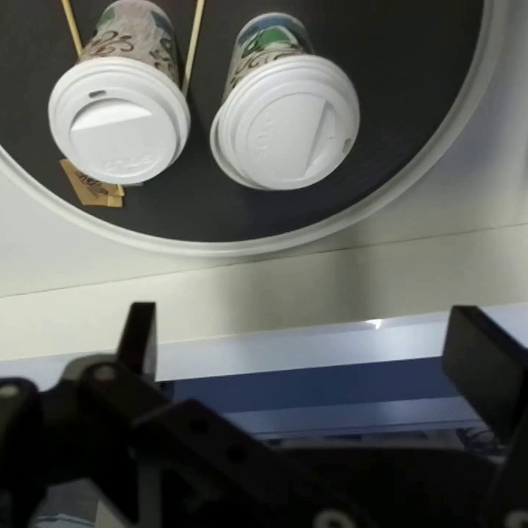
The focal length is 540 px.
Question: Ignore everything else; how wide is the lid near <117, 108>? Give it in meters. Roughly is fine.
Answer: 0.09 m

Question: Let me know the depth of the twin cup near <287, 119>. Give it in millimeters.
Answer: 330 mm

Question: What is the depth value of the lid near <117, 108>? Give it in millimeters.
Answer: 330 mm

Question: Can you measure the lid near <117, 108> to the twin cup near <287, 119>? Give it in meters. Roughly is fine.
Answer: 0.10 m

